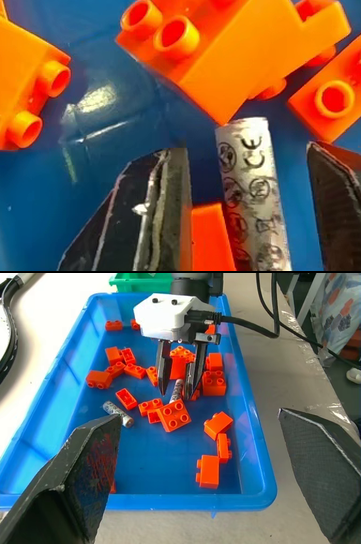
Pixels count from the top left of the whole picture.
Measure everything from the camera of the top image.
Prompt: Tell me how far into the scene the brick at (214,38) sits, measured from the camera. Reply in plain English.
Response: I'd estimate 87 mm.

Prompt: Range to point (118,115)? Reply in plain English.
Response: 117 mm.

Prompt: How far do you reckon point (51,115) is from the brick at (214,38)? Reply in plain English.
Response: Just about 56 mm.

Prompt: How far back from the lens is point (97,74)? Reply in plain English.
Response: Roughly 119 mm.

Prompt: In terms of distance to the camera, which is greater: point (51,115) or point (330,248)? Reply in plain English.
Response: Point (51,115) is further.

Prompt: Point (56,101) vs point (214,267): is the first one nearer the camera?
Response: no

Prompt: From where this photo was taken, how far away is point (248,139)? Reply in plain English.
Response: The camera is 101 mm from point (248,139).

